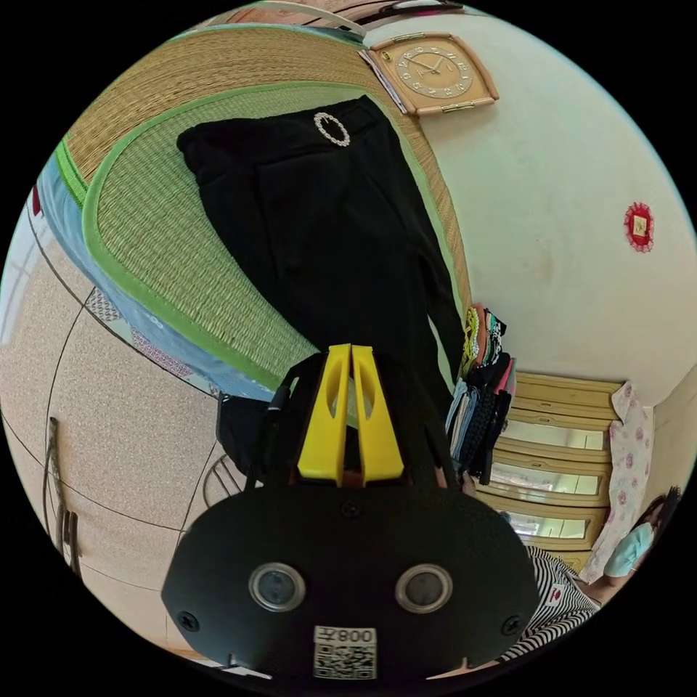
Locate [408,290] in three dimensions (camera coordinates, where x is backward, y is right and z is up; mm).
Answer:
(-445, 126, 147)

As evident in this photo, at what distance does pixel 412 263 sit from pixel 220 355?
1.426ft

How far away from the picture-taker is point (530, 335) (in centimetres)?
141.5

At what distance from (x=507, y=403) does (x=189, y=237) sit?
4.865ft

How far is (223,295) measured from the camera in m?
0.18

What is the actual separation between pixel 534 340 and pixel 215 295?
219.4cm

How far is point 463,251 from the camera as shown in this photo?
1.12 metres

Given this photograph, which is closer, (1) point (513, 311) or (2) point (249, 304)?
(2) point (249, 304)

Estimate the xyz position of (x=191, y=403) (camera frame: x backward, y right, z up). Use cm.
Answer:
(-70.9, -71.1, -21.2)

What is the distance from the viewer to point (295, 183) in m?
0.21

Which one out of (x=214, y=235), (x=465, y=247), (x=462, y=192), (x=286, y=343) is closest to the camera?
(x=214, y=235)

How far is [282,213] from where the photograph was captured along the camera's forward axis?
21.0cm

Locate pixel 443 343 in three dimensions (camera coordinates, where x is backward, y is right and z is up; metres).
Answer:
(-0.832, 0.389, 0.048)

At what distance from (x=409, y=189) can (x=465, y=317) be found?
41.97 inches

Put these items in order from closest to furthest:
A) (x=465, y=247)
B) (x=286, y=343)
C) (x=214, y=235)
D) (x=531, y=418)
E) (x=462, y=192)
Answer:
(x=214, y=235) → (x=286, y=343) → (x=462, y=192) → (x=465, y=247) → (x=531, y=418)

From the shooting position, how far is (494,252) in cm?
103.2

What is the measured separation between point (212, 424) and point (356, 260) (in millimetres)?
948

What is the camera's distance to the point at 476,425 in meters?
0.99

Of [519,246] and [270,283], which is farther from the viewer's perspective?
[519,246]

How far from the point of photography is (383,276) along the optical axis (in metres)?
0.38

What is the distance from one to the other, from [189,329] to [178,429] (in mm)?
870

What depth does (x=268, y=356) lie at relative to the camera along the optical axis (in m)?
0.24

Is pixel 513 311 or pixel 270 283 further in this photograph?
pixel 513 311
